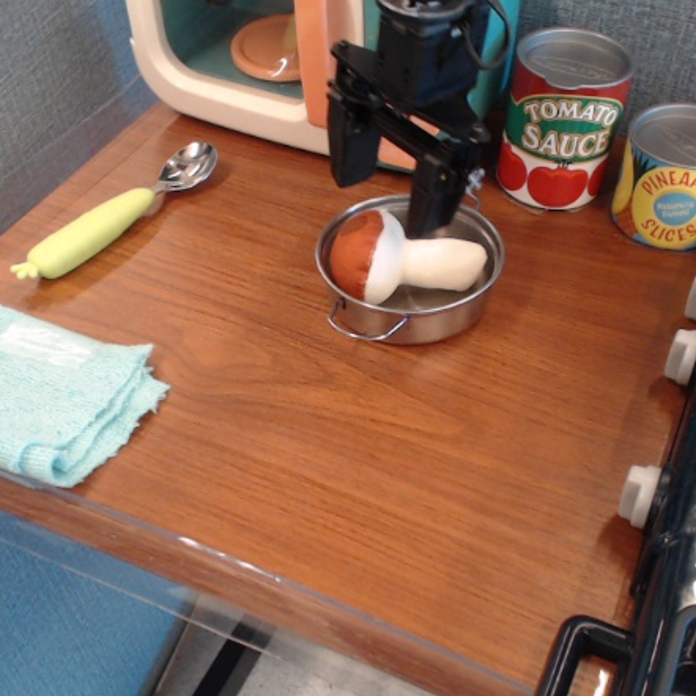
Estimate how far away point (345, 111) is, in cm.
47.6
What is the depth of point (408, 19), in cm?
41.3
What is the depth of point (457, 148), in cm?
44.4
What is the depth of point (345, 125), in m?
0.482
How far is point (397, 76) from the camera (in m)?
0.441
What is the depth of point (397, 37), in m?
0.430
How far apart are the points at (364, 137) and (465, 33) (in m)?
0.083
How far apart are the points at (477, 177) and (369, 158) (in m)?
0.083
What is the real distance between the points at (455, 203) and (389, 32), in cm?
9.0
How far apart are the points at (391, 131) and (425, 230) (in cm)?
5.1
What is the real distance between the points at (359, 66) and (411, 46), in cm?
4.8
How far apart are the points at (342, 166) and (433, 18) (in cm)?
10.7
